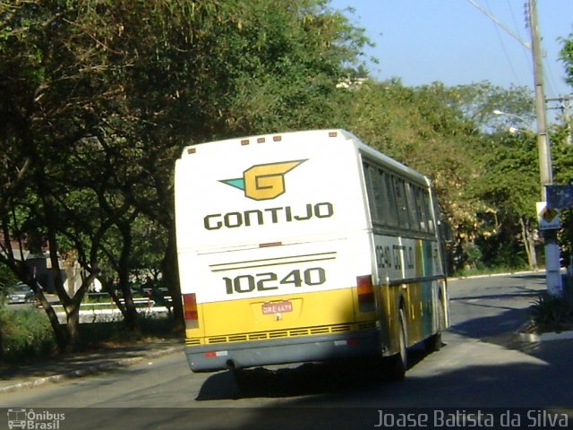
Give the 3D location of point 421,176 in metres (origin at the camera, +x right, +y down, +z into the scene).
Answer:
(2.55, -0.72, 19.36)

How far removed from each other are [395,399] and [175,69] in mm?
9511

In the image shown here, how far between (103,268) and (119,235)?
195 inches

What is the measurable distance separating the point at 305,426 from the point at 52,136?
1208cm

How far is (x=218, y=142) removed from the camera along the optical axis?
13594 millimetres

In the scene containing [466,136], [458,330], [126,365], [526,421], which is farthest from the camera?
[466,136]

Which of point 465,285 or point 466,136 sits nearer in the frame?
point 465,285

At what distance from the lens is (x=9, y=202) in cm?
2356

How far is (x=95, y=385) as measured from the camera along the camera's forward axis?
58.4ft

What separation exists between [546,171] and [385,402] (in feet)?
40.4

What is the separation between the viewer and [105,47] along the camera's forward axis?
643 inches

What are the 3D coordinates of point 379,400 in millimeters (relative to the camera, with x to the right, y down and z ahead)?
(1150, 2306, 12703)

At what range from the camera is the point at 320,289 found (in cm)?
1320

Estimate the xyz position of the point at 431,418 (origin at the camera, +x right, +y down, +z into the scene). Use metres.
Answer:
(1.55, 2.17, 10.89)

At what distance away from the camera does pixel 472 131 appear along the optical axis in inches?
2963

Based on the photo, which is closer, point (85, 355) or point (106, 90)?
point (106, 90)

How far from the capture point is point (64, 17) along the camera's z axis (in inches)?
640

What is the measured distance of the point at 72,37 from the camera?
16422mm

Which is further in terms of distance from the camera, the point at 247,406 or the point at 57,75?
the point at 57,75

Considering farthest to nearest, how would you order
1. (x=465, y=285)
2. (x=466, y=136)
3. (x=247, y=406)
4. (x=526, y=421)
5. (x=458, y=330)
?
(x=466, y=136) > (x=465, y=285) > (x=458, y=330) > (x=247, y=406) > (x=526, y=421)

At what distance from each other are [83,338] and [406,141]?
3209cm

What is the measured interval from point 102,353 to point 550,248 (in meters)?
10.6

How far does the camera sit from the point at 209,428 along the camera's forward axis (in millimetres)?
11195
